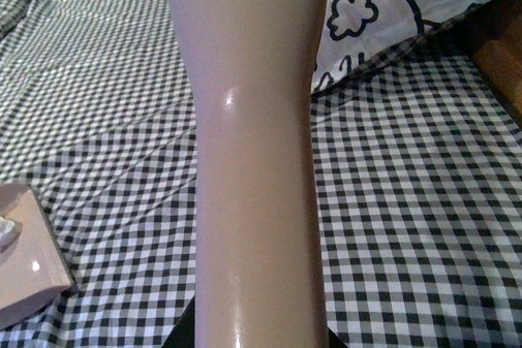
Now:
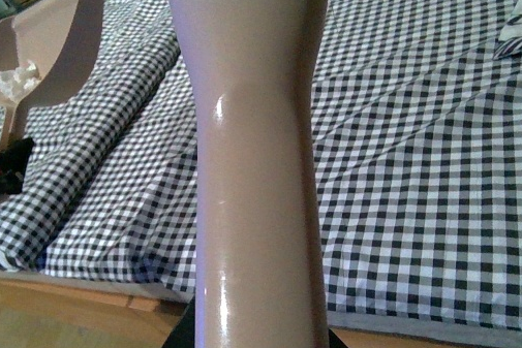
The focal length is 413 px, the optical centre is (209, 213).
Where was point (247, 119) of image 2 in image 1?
moved
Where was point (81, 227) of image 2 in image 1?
out of view
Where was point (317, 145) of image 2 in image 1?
[93, 201]
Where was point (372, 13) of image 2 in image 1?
[152, 67]
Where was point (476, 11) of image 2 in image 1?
hidden
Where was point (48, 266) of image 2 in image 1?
out of view
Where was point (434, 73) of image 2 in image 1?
hidden
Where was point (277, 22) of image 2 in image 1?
moved
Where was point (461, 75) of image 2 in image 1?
hidden
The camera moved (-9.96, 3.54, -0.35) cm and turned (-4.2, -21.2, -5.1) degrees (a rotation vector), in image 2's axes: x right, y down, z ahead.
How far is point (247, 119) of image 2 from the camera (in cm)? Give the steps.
In image 1: it moved, so can't triangulate
Depth ≈ 7.8 cm
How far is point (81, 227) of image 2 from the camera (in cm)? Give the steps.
In image 1: out of view, so can't triangulate
Depth ≈ 75.3 cm
